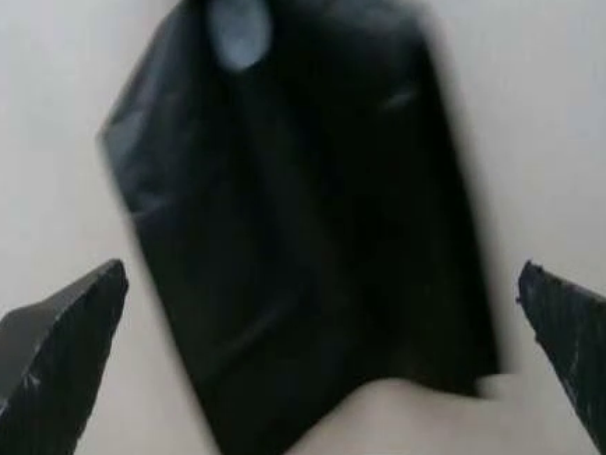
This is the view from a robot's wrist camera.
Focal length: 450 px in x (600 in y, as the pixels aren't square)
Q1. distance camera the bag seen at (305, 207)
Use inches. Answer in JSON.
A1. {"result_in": 17}

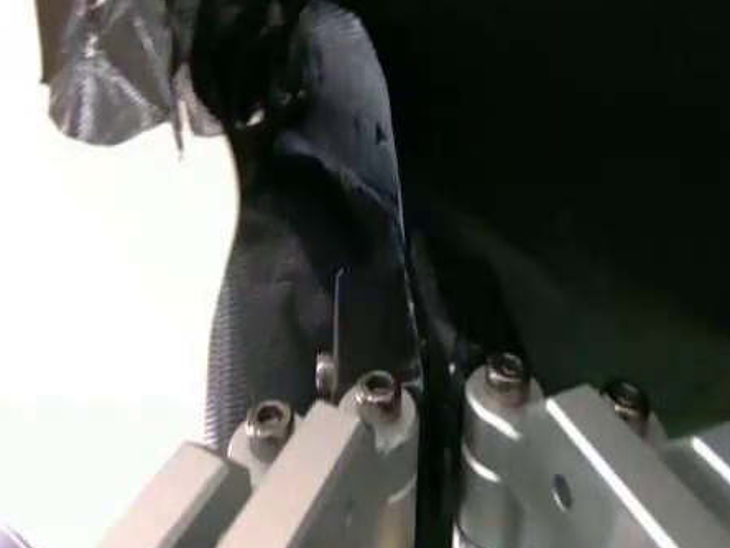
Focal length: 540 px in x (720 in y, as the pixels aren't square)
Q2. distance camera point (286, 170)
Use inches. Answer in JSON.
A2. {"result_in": 5}

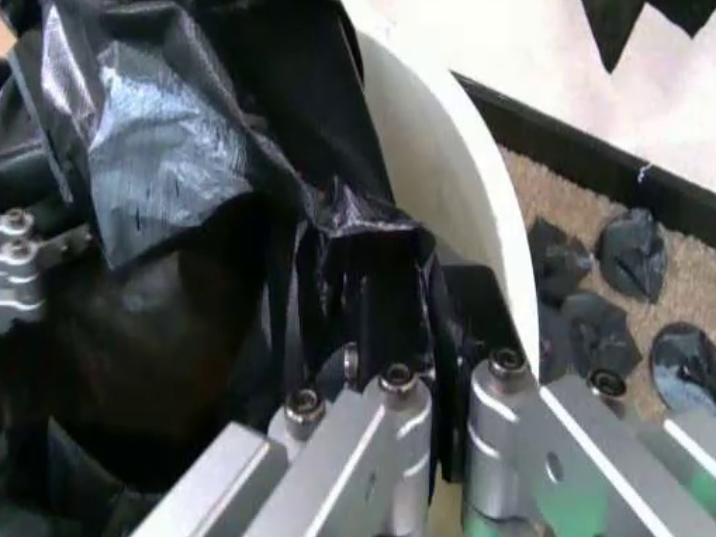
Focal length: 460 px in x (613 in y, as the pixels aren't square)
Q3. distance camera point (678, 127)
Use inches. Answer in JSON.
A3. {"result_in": 15}

